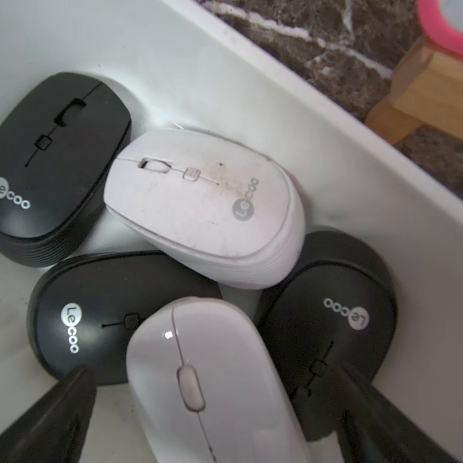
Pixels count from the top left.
<question>how far to strafe and how far to raise or lower to aim at the white mouse located at (206,196)</question>
<answer>left 0.1 centimeters, up 5.2 centimeters</answer>
<question>After a 10 centimeters push forward along its pointing axis, is the end effector still shy of the black mouse located at (39,172)?</question>
<answer>no</answer>
<question>tcp to the white mouse located at (206,196) along the approach axis, how far</question>
<answer>4.1 centimeters</answer>
<question>Does the black mouse located at (39,172) sit on the left-hand side of the gripper in this picture?</question>
<answer>yes</answer>
